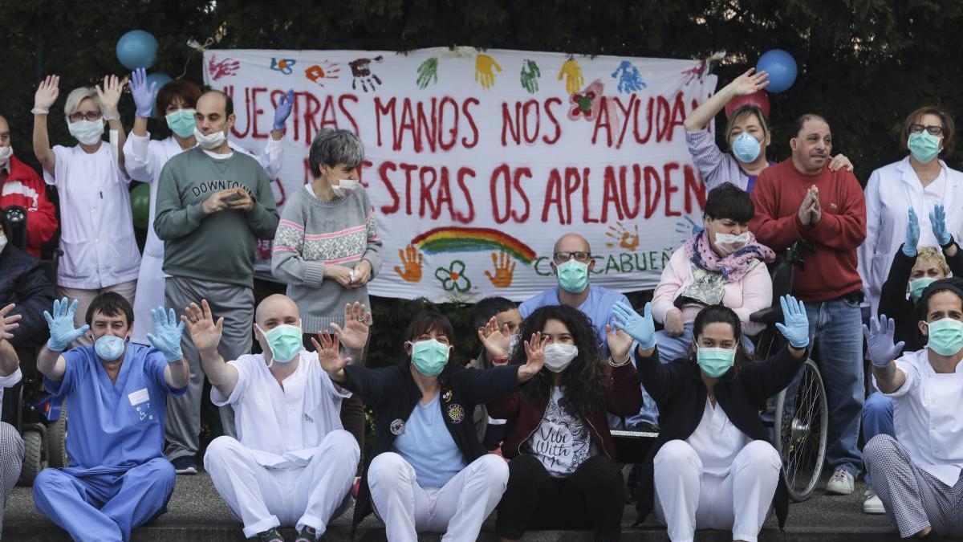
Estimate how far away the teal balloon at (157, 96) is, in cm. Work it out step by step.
Edge pixels: (159, 72), (159, 117)
Actual size ≈ 26.7 cm
Size in pixels = 117 - 72 = 45 px
Focal length ≈ 1610 px
Distance = focal length × actual size / size in pixels = 1610 × 26.7 / 45 = 955.3 cm
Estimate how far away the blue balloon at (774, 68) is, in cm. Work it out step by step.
Edge pixels: (776, 48), (776, 93)
Actual size ≈ 25.6 cm
Size in pixels = 93 - 48 = 45 px
Distance = focal length × actual size / size in pixels = 1610 × 25.6 / 45 = 915.9 cm
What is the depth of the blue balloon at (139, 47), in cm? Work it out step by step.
Edge pixels: (115, 48), (158, 48)
Actual size ≈ 25.5 cm
Size in pixels = 158 - 115 = 43 px
Distance = focal length × actual size / size in pixels = 1610 × 25.5 / 43 = 954.8 cm
